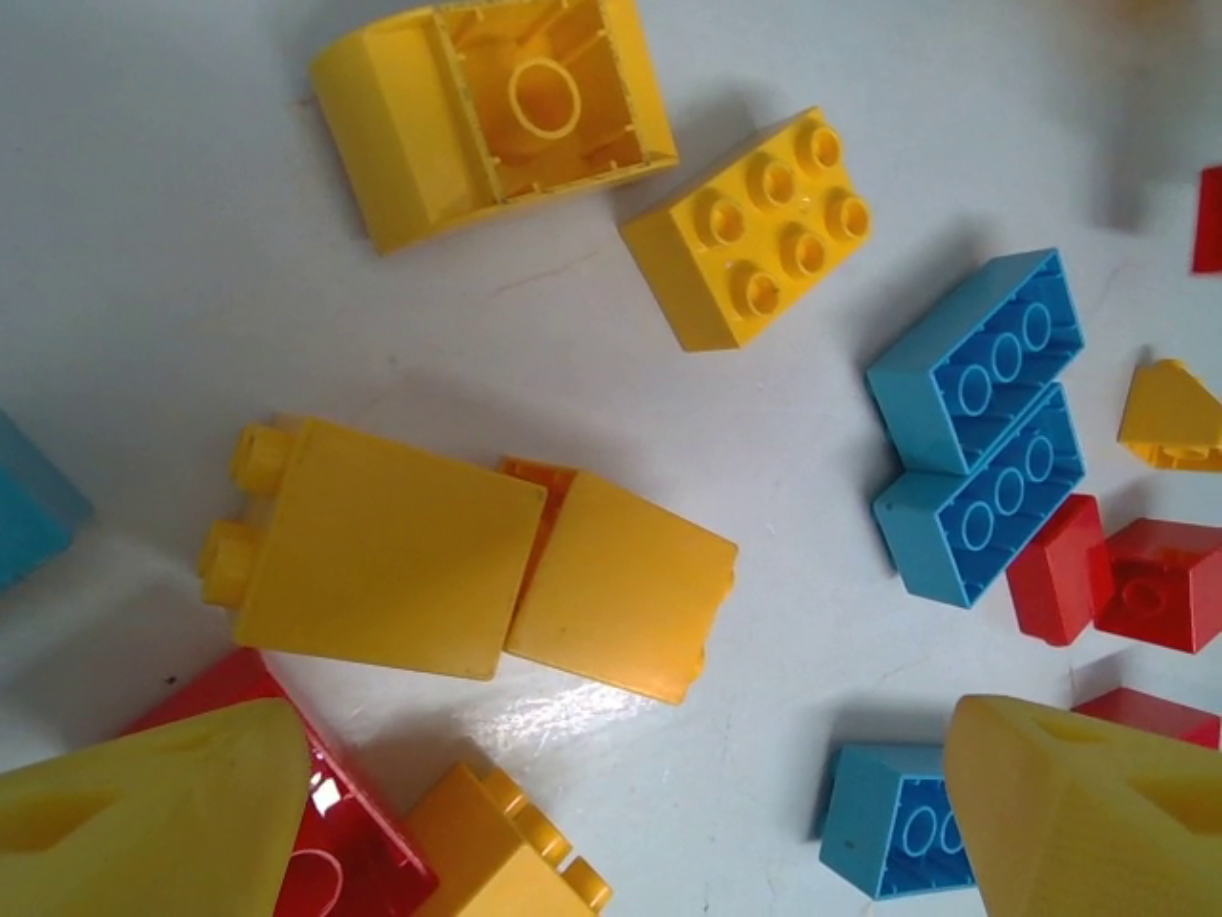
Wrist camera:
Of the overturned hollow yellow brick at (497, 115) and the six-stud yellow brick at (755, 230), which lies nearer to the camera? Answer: overturned hollow yellow brick
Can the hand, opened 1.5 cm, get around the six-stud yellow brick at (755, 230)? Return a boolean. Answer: False
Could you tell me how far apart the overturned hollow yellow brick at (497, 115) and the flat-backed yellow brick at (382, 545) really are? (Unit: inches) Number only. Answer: 2.9
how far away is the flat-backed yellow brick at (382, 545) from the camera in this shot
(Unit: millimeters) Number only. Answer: 106
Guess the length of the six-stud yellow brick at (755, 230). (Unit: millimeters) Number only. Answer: 51
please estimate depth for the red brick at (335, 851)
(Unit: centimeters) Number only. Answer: 11.5
